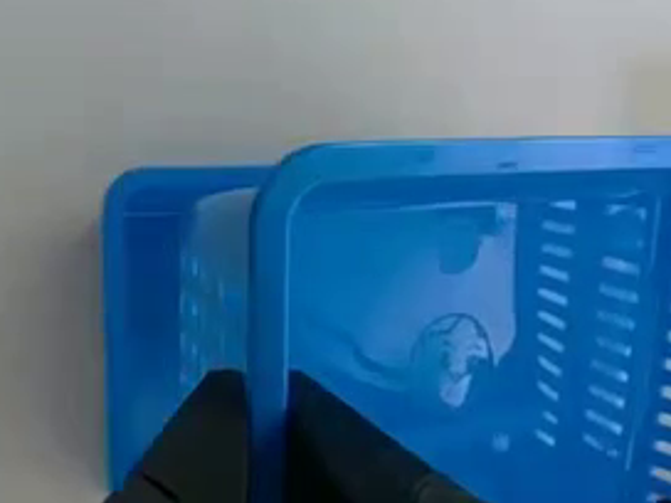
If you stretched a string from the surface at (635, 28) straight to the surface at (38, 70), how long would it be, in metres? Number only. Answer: 0.221
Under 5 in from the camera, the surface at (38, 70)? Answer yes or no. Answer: no
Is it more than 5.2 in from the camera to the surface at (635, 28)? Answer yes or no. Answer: yes
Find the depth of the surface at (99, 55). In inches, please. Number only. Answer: 9.0
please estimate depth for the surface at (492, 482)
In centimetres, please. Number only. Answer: 20.4
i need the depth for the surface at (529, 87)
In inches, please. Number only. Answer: 12.0
